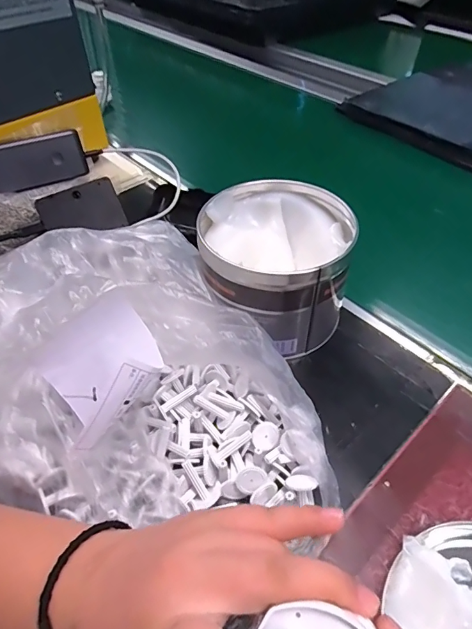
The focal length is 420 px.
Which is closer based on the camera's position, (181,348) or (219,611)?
(219,611)

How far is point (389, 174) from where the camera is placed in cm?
71.5

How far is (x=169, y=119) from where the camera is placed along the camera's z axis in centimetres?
140.4

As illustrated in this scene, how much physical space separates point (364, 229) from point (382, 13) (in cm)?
81.8

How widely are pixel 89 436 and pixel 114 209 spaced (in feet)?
0.853

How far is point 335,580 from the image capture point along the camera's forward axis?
166 millimetres

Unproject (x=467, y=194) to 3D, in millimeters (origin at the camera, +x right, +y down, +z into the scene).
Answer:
(373, -194, 685)

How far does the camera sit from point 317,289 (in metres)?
0.318

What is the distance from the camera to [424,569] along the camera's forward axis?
0.241 meters

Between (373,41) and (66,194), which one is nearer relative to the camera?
(66,194)

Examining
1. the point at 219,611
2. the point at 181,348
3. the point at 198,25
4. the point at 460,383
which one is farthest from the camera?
the point at 198,25

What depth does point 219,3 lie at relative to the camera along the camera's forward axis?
0.994 m

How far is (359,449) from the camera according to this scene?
0.315 metres

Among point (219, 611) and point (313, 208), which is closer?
point (219, 611)

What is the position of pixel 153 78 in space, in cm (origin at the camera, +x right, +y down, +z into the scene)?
(-25.4, -72.5, 130.1)

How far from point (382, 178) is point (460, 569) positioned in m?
0.612

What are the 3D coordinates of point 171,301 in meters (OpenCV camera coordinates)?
(-0.045, -0.009, 0.295)

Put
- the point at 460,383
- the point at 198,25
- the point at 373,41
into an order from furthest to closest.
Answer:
the point at 373,41
the point at 198,25
the point at 460,383

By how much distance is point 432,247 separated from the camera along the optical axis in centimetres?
74.9

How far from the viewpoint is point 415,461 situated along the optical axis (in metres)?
0.308

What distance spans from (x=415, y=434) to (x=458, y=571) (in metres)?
0.091

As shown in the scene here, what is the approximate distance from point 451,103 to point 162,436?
2.252 ft

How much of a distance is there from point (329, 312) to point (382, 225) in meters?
0.480
